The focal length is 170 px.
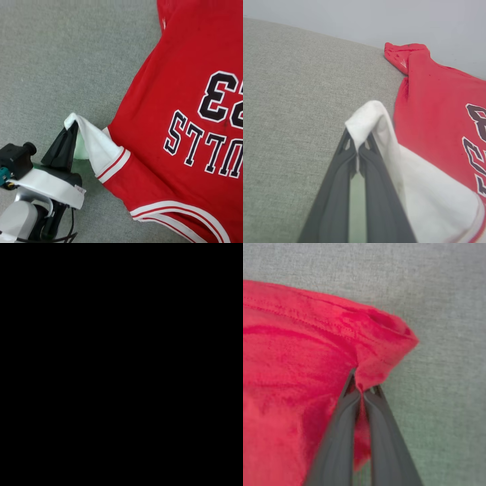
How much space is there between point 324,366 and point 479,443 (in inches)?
4.73

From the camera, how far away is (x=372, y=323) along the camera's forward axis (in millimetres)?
113

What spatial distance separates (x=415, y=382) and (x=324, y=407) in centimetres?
6.5

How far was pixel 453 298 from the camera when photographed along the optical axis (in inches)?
4.72

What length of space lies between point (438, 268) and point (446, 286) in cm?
1.5

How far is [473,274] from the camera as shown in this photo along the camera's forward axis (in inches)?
4.74

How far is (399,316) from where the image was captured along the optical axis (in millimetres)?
119

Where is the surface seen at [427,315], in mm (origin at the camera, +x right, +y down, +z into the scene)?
(46, -35, 120)

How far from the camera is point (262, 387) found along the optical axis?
115mm

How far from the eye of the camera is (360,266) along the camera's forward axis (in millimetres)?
126

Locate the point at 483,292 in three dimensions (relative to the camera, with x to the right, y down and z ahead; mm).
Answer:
(87, -52, 119)

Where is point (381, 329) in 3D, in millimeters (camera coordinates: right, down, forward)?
(12, -24, 112)

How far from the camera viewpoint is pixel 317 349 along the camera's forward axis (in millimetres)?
118

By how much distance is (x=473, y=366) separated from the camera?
11.4 centimetres

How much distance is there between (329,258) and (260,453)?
15.4cm

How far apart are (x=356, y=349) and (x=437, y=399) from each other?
0.064 m

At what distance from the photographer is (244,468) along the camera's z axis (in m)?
0.110

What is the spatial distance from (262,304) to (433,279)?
0.425ft
